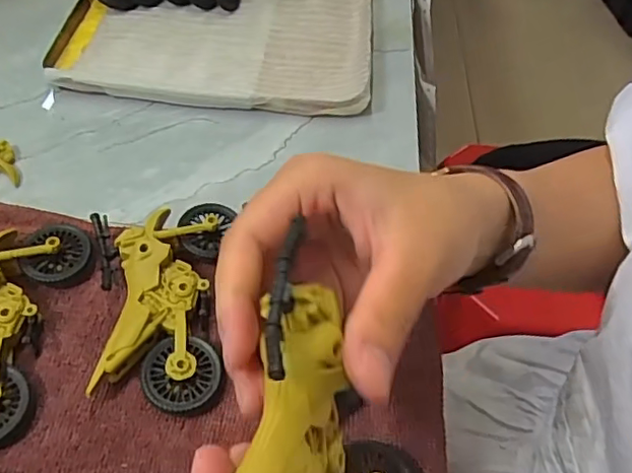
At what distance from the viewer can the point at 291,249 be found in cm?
17.2

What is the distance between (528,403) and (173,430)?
0.750ft

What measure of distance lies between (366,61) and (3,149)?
0.855 ft

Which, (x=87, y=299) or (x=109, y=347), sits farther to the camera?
(x=87, y=299)

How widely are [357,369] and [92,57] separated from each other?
36.1 cm

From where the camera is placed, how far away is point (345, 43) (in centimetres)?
47.6

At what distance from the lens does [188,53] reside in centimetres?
44.7

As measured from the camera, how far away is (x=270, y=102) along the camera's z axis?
1.337 feet

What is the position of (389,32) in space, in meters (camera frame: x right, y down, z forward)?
(0.061, -0.172, 0.490)

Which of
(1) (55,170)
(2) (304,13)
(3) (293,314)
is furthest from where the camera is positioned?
(2) (304,13)

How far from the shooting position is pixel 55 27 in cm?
45.6

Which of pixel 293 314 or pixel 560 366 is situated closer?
pixel 293 314

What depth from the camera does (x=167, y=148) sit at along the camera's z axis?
389 mm

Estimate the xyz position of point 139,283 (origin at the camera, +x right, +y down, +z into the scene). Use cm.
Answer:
(-8.9, 2.4, 29.4)

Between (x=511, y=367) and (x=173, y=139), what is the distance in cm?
28.3

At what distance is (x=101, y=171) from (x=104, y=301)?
0.10m

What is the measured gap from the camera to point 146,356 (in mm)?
283

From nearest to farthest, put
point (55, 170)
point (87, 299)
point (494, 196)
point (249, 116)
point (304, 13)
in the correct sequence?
1. point (494, 196)
2. point (87, 299)
3. point (55, 170)
4. point (249, 116)
5. point (304, 13)

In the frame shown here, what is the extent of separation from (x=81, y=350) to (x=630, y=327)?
244 millimetres

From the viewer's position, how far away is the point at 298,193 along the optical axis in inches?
7.95

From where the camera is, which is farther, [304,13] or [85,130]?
[304,13]

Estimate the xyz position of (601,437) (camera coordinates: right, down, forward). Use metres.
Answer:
(0.128, 0.090, 0.282)

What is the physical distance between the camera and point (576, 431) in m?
0.31
